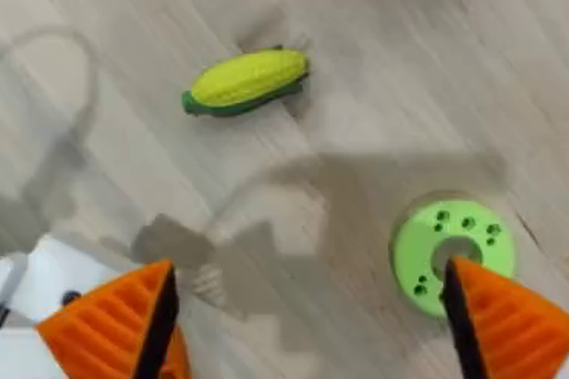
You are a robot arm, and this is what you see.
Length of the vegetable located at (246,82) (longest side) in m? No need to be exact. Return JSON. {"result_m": 0.09}
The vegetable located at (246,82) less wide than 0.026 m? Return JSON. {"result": false}
